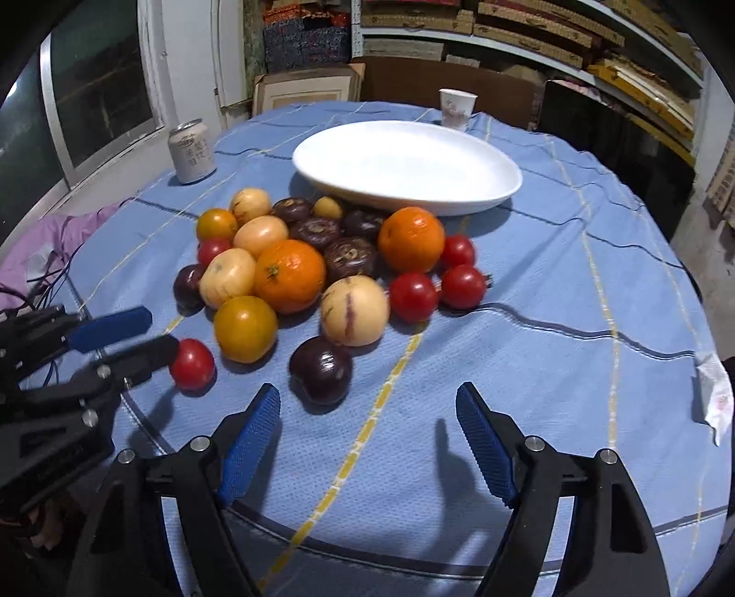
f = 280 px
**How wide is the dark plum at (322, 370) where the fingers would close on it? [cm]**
2.9cm

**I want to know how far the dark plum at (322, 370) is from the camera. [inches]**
5.0in

